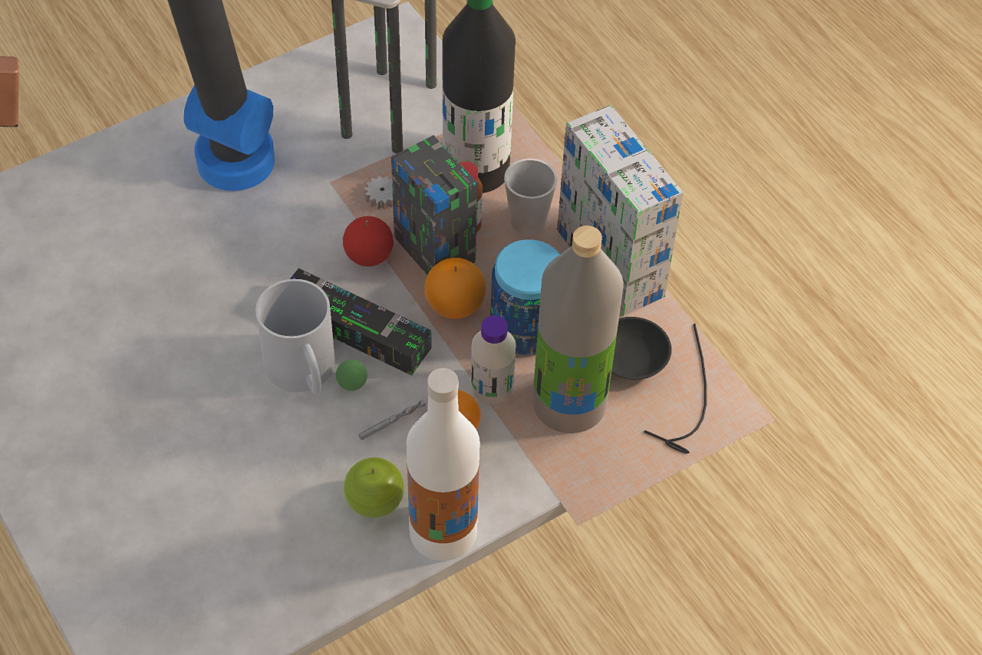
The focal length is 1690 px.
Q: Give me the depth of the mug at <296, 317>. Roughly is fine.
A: 7ft
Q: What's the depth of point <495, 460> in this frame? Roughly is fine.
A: 6ft
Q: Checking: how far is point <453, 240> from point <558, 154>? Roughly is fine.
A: 4ft
